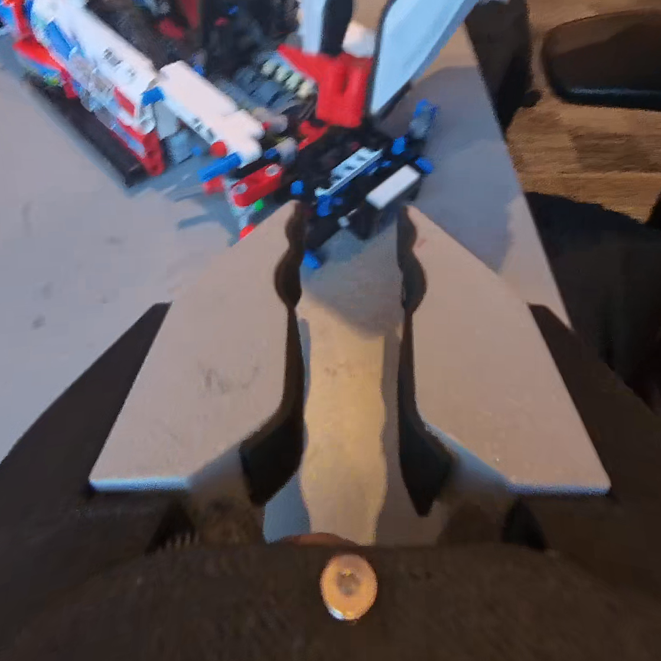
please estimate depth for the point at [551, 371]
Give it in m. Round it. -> Somewhere near 0.08 m.
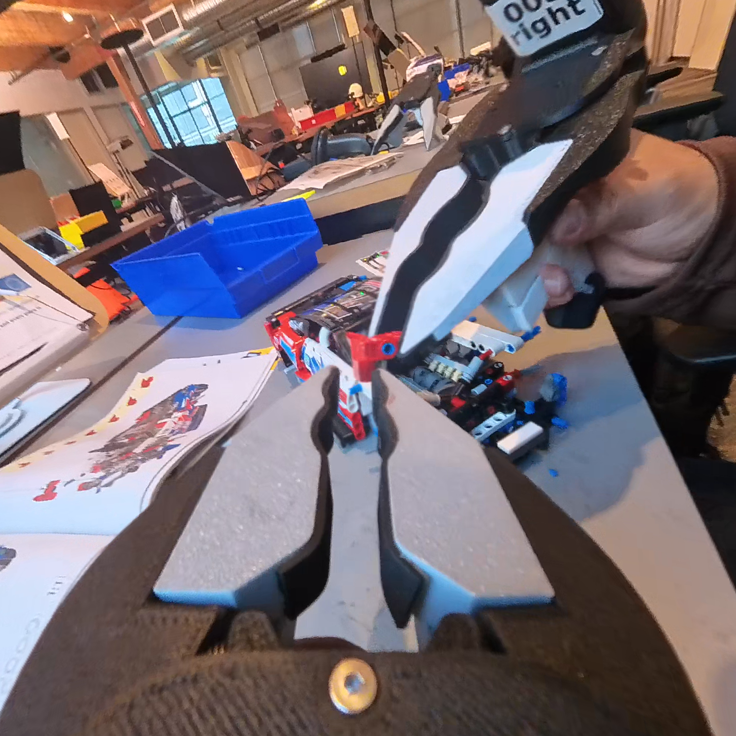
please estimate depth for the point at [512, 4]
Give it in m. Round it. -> Somewhere near 0.19 m.
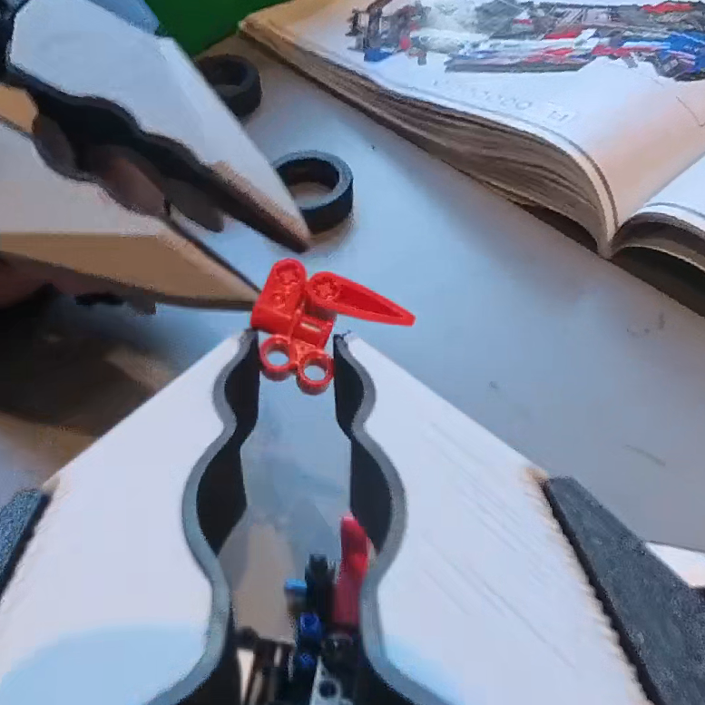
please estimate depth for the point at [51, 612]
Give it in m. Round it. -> Somewhere near 0.07 m.
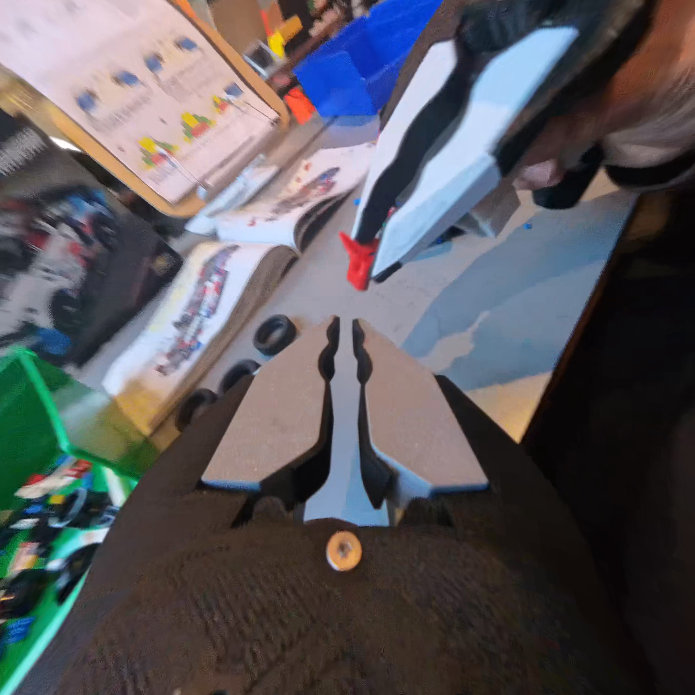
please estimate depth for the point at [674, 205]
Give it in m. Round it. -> Somewhere near 0.21 m.
